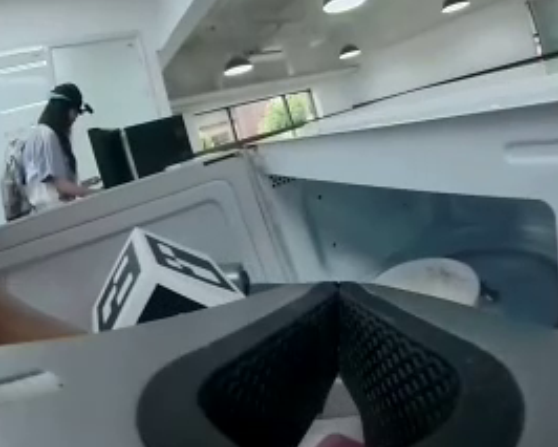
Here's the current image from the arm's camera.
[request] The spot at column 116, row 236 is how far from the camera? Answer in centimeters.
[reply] 31.9 centimeters.
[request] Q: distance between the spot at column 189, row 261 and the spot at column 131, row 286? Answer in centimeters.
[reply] Best guess: 4.8 centimeters.
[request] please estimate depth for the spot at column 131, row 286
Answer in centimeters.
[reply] 16.8 centimeters, roughly.
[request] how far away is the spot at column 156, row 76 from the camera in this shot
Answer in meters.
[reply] Around 3.122 meters.
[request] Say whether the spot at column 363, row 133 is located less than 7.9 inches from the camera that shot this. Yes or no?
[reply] yes
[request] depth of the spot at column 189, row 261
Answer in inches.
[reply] Roughly 8.3 inches.
